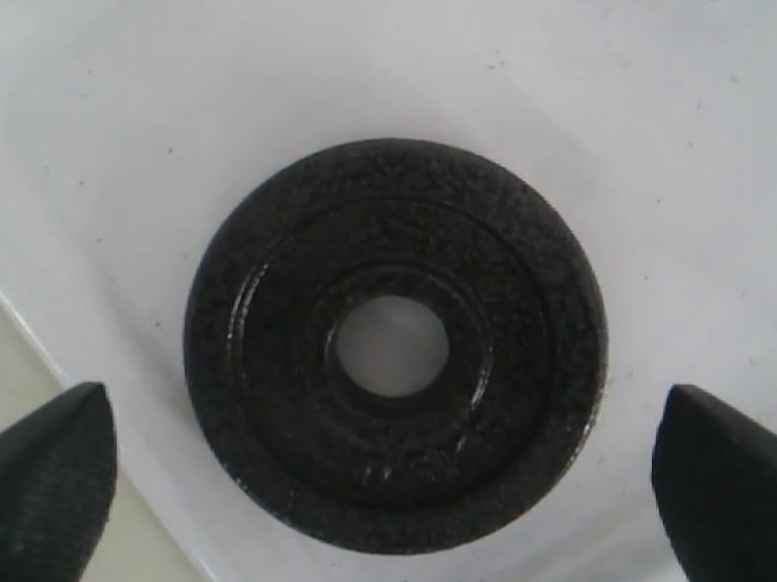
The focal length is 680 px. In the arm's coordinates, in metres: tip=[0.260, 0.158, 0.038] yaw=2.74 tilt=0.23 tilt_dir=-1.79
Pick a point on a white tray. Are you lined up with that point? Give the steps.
White tray: at (656, 84)
Spot straight below the gripper: (395, 361)
Offset right in the picture ≈ 0.057 m
Offset up in the picture ≈ 0.065 m
Picture right, in the arm's axes = (cos(yaw), sin(yaw)) = (cos(2.74), sin(2.74)) = (-0.920, 0.391)
Picture up, in the arm's axes = (-sin(yaw), cos(yaw)) = (-0.391, -0.920)
Move = offset right × picture right + offset up × picture up = 0.057 × (-0.920, 0.391) + 0.065 × (-0.391, -0.920) = (-0.078, -0.038) m
Goal = tip + move = (0.260, 0.158) + (-0.078, -0.038) = (0.182, 0.120) m
Distance to move = √((-0.078)² + (-0.038)²) = 0.087 m
Lined up (within 0.02 m)? 0.087 ≥ 0.02, so no
